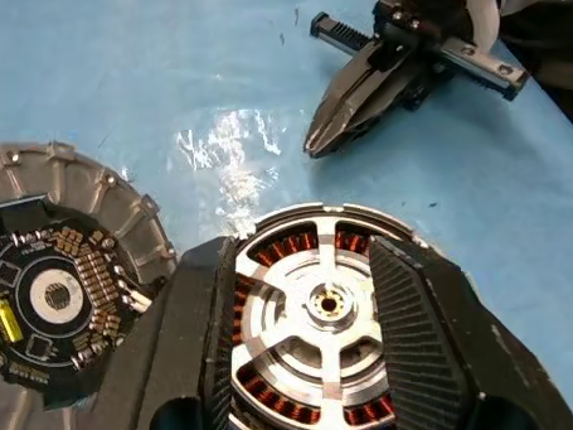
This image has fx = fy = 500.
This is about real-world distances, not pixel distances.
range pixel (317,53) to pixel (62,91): 16.4 cm.
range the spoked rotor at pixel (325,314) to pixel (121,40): 25.7 cm.
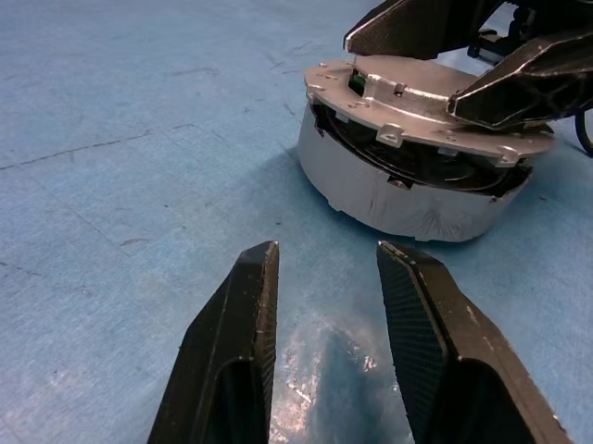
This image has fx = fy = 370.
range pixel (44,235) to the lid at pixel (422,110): 12.6 cm.
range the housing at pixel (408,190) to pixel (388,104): 2.9 cm.
